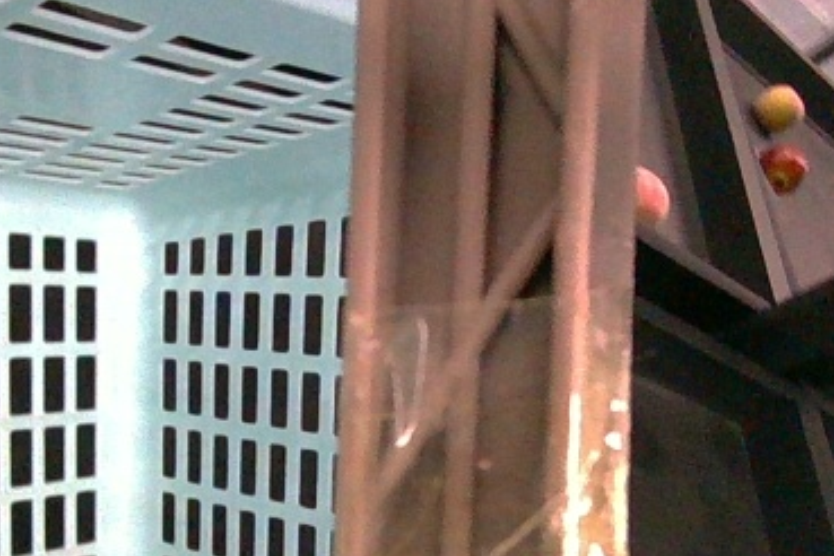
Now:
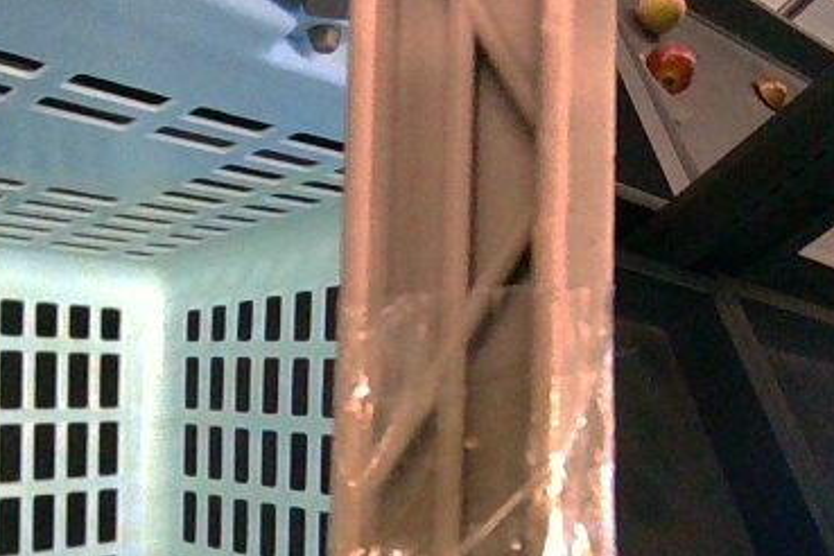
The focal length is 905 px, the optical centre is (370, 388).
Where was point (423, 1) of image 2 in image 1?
moved
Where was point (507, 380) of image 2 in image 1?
moved
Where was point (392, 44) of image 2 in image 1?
moved
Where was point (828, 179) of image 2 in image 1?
out of view
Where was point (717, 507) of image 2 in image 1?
out of view
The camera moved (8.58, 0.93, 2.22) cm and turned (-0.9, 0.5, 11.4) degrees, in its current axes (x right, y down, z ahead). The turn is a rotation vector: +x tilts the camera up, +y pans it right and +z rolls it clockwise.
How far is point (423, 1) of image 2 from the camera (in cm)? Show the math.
Same point in image 1: it moved, so can't triangulate
Depth by eye ≈ 7.3 cm
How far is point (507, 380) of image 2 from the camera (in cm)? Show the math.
Same point in image 1: it moved, so can't triangulate
Depth by eye ≈ 6.9 cm
